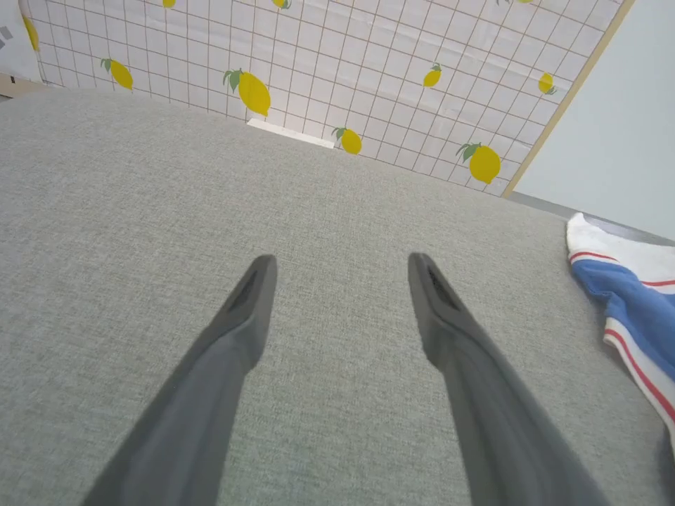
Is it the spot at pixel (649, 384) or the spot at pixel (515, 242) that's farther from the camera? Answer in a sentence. Of the spot at pixel (649, 384) and the spot at pixel (515, 242), the more distant from the viewpoint is the spot at pixel (515, 242).
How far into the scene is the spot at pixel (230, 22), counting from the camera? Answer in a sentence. From the viewpoint of this photo, the spot at pixel (230, 22) is 71.2 cm away.
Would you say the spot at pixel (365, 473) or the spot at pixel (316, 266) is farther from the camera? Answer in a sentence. Depth comparison of the spot at pixel (365, 473) and the spot at pixel (316, 266): the farther is the spot at pixel (316, 266).
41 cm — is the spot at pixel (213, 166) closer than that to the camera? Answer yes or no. yes
